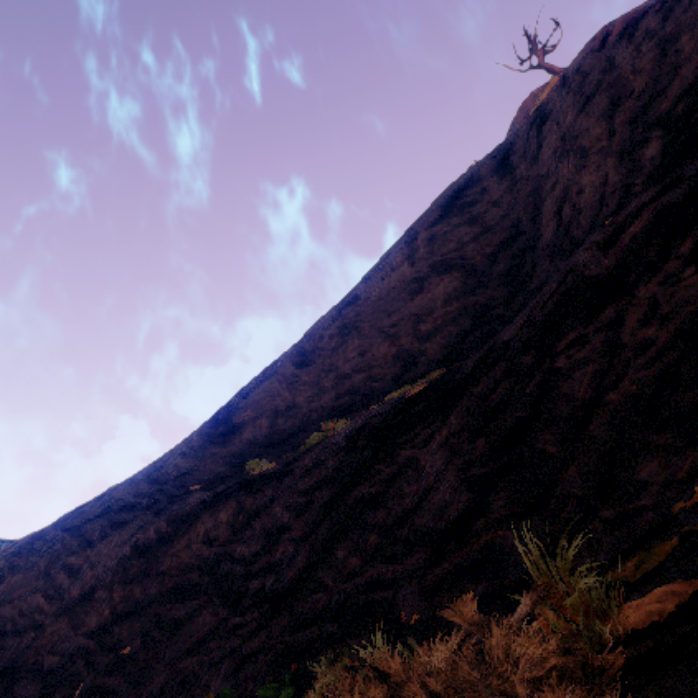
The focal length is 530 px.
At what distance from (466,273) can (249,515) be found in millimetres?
7632

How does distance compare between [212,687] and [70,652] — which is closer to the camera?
[212,687]

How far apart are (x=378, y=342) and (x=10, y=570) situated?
11.1 metres

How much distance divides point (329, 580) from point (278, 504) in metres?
3.28

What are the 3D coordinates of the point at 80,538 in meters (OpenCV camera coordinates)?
(-6.86, 4.87, 13.33)

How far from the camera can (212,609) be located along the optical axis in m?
8.39

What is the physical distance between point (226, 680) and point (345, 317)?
10917 millimetres

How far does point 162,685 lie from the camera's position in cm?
732

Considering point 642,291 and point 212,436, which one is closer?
point 642,291

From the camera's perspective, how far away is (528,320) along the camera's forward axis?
677 centimetres

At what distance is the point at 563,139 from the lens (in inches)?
438

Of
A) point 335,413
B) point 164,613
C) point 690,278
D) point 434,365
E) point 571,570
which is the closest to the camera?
point 571,570

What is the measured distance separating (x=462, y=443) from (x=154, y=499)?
9.77m

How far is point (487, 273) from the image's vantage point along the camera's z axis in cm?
1272

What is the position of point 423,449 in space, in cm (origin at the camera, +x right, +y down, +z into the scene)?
(102, 139, 723)

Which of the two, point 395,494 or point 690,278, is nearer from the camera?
point 690,278

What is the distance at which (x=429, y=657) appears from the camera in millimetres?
2750

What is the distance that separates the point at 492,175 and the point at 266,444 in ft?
30.8

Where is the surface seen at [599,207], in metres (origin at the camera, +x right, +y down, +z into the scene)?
(4.17, -2.35, 8.87)

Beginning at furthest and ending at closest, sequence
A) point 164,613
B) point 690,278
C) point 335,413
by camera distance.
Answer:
point 335,413 > point 164,613 > point 690,278

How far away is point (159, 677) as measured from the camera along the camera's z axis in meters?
7.60

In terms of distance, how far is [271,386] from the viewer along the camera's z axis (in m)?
15.7

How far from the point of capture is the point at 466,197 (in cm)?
1480
